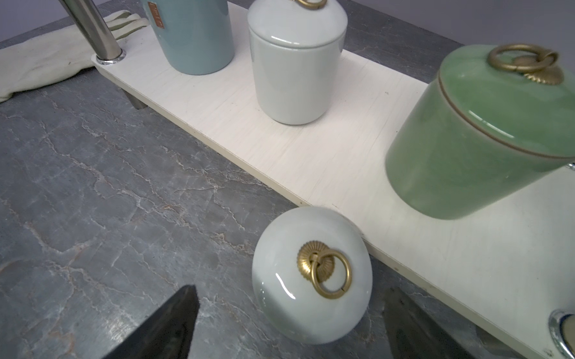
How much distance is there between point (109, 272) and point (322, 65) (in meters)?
0.254

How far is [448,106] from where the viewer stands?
115 mm

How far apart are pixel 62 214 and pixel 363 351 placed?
12.55 inches

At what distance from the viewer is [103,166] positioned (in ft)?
0.840

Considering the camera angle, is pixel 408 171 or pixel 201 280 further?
pixel 201 280

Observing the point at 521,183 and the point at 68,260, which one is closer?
the point at 521,183

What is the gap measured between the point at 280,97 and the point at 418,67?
32.7 cm

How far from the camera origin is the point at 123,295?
194 millimetres

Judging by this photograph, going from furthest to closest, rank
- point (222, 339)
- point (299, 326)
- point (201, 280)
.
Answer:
point (201, 280)
point (222, 339)
point (299, 326)

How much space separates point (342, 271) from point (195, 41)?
233mm

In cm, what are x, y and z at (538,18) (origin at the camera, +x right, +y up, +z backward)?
(40.9, 24.5, -34.7)

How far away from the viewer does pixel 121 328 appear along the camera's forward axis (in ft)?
0.599

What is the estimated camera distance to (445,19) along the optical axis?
0.416 m

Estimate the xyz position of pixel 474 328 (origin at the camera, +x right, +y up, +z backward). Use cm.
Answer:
(16.5, -12.3, -19.3)

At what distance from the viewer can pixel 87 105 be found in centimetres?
30.1

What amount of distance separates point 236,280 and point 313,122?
0.524 feet

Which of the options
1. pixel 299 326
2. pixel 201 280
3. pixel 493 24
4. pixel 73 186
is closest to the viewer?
pixel 299 326

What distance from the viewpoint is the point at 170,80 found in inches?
9.31

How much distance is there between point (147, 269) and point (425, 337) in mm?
225

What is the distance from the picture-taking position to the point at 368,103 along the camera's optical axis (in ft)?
0.757

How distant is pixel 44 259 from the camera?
0.674 ft

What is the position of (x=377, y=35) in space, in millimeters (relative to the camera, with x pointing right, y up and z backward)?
(176, 263, -421)
